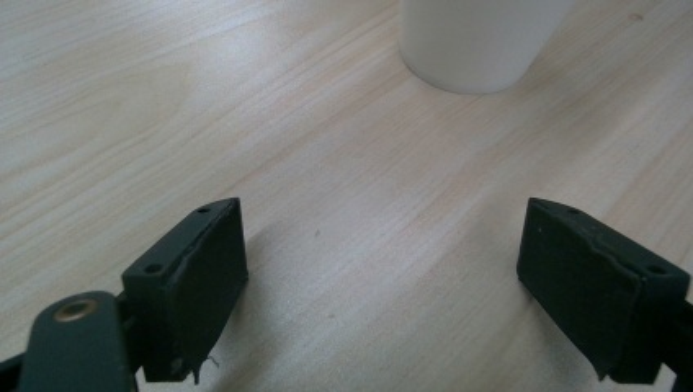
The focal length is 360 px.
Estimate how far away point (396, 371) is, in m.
0.091
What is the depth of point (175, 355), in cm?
6.2
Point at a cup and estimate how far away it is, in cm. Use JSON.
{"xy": [473, 41], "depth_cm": 11.7}
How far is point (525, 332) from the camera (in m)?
0.095
